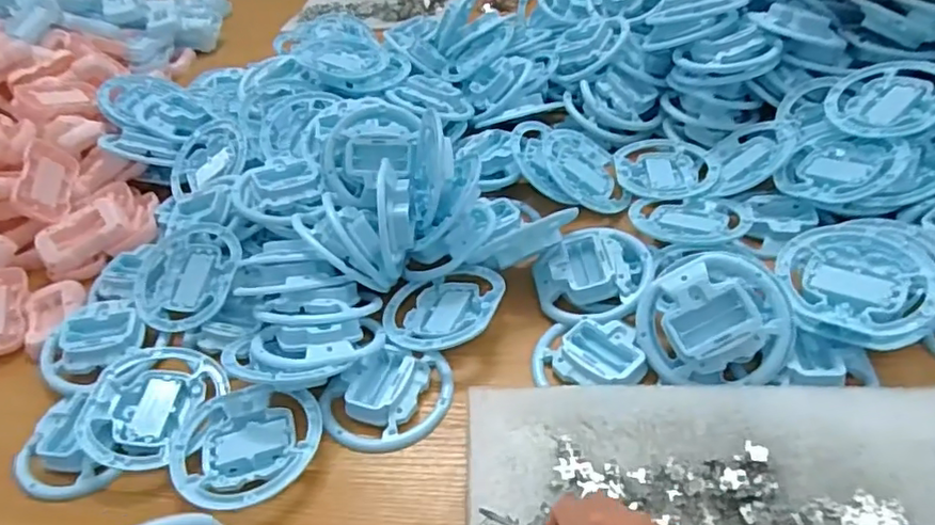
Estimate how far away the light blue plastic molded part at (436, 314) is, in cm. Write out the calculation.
Opposite edges: (381, 322), (505, 289)
Actual size ≈ 10.9 cm
Apparent size = sqrt((505 - 381)^2 + (322 - 289)^2) = 128 px
Focal length ≈ 630 px
Distance = focal length * actual size / apparent size = 630 * 10.9 / 128 = 53.6 cm
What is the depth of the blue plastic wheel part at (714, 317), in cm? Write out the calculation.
Opposite edges: (635, 317), (792, 317)
Actual size ≈ 11.7 cm
Apparent size = 792 - 635 = 157 px
Distance = focal length * actual size / apparent size = 630 * 11.7 / 157 = 46.9 cm
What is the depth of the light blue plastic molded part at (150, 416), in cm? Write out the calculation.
Opposite edges: (195, 350), (97, 463)
Actual size ≈ 11.6 cm
Apparent size = sqrt((195 - 97)^2 + (463 - 350)^2) = 150 px
Distance = focal length * actual size / apparent size = 630 * 11.6 / 150 = 48.7 cm
